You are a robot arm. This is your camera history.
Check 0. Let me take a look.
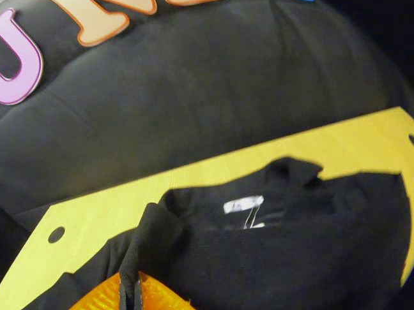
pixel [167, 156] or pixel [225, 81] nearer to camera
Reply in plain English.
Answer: The closer one is pixel [225, 81].
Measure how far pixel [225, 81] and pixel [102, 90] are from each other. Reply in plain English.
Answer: Around 25.6 centimeters, point to point.
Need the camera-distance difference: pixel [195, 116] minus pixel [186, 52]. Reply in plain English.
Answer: That's about 7.3 centimeters.
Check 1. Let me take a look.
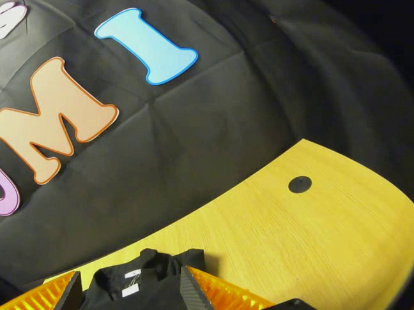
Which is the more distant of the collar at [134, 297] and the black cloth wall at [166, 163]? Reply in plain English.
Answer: The black cloth wall is further.
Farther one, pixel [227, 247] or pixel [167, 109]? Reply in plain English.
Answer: Probably pixel [167, 109].
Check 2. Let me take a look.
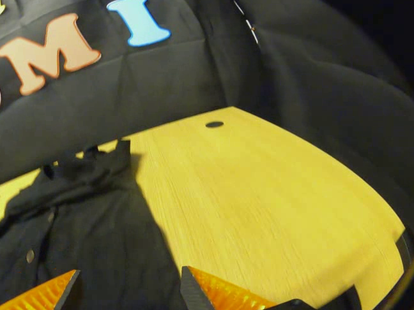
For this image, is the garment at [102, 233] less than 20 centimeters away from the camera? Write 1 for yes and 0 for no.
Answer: 0
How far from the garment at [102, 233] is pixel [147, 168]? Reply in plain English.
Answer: Just about 20.2 centimeters.
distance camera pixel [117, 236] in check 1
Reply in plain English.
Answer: 58.3 centimeters from the camera.
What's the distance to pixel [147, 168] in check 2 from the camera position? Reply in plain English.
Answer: Looks like 43.3 centimeters.
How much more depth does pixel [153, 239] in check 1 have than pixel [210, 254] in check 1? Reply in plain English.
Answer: That's about 14.5 centimeters.
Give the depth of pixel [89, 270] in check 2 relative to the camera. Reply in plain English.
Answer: It's roughly 19.2 centimeters from the lens.
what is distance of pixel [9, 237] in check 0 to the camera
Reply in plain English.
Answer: About 44.9 centimeters from the camera.
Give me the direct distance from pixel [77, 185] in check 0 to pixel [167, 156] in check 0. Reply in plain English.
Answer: Roughly 28.9 centimeters in a straight line.
